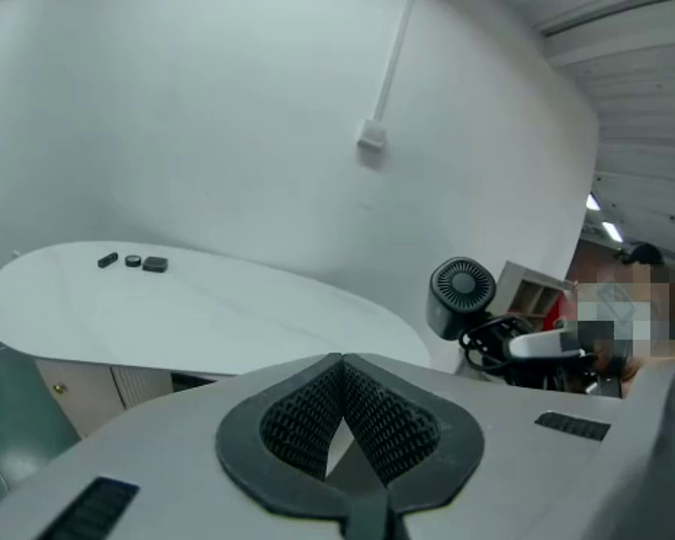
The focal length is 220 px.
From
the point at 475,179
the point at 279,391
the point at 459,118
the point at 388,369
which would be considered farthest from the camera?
the point at 475,179

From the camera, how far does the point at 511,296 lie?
41.35 inches

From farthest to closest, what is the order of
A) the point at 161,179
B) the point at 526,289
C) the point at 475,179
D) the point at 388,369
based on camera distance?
the point at 526,289, the point at 475,179, the point at 161,179, the point at 388,369

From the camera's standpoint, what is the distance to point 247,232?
77.8cm

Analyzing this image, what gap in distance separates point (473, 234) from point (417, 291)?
0.406 metres

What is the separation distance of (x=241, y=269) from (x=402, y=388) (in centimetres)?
76.0

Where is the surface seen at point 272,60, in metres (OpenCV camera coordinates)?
(-0.231, -0.733, 0.554)

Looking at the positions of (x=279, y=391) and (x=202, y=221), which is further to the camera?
(x=202, y=221)

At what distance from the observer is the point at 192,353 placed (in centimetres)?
35.4

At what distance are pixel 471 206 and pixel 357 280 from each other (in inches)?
25.49

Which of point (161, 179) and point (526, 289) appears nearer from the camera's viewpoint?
point (161, 179)

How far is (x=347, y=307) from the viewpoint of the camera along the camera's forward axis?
73.0cm

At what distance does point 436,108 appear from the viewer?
0.723 metres

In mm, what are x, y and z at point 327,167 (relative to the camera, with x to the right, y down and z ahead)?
(-37, -373, 745)

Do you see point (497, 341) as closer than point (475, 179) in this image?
Yes

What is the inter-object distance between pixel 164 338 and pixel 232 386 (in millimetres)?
413

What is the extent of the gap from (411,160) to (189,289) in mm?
899

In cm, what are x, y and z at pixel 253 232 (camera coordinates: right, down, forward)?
(-31.7, -13.6, 78.3)

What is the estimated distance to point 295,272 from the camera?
2.875ft

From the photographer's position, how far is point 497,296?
3.744 feet

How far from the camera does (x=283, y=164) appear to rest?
711 mm

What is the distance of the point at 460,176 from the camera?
85.8cm

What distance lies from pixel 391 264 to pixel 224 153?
80.1cm
